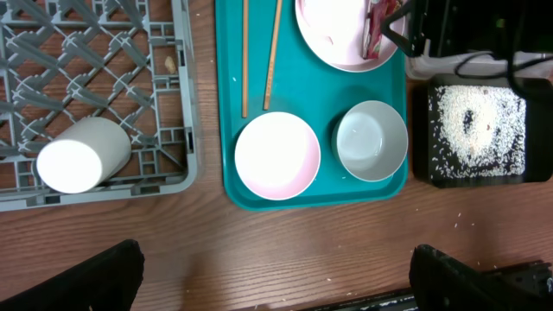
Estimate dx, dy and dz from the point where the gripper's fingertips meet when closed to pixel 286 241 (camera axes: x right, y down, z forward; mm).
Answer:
(15, 100, 345)

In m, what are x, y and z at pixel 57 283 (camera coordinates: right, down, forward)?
(-0.050, 0.029, 0.064)

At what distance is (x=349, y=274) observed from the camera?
466 mm

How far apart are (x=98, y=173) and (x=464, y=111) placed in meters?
0.575

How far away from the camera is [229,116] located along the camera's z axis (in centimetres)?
41.0

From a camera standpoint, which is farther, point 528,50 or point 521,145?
point 521,145

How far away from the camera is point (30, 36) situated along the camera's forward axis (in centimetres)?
33.7

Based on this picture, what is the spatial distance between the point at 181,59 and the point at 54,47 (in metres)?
0.192

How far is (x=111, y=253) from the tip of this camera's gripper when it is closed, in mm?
50

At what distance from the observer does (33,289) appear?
0.061 m

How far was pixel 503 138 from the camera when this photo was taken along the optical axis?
528 mm

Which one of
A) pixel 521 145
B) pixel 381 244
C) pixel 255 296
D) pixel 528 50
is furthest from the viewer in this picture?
pixel 521 145

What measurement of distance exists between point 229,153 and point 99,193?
172 mm

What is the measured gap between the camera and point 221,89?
0.400 metres

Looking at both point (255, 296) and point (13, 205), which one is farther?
point (255, 296)

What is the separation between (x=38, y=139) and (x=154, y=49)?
0.185 meters

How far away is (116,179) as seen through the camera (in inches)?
14.43

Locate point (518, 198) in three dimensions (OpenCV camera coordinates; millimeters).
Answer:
(472, 83, 545)

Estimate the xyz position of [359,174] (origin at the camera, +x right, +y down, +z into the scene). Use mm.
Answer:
(129, 28, 441)

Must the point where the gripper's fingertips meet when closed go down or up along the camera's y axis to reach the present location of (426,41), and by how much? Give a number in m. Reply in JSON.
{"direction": "up", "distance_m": 0.164}

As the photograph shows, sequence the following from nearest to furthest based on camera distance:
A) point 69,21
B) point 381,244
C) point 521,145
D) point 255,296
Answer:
point 69,21
point 255,296
point 381,244
point 521,145

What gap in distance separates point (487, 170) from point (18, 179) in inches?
28.96

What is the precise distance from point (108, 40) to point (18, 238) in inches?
11.09

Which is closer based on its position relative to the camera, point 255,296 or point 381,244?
point 255,296

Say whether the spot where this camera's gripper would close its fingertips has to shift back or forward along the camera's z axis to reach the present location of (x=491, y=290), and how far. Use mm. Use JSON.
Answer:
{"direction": "back", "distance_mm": 32}

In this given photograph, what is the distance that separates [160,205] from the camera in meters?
0.396

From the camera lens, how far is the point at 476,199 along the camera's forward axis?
522 millimetres
